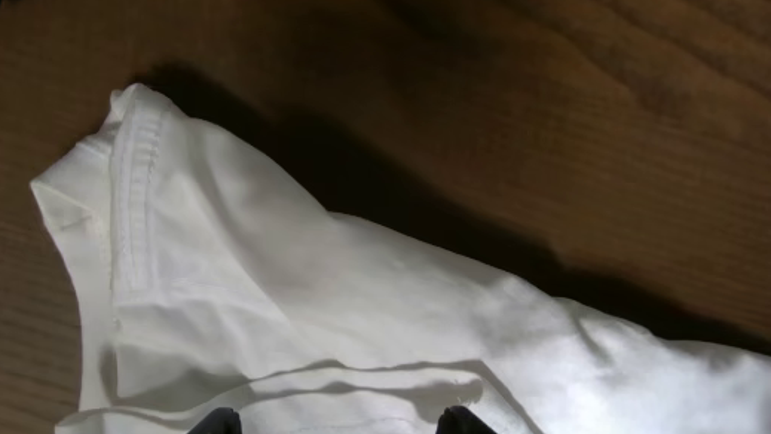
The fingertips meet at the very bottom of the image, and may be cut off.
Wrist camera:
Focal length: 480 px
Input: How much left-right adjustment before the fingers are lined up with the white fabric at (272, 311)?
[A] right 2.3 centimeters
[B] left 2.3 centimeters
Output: B
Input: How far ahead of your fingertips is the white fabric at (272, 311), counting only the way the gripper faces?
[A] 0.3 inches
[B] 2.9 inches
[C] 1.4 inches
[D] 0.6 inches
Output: B
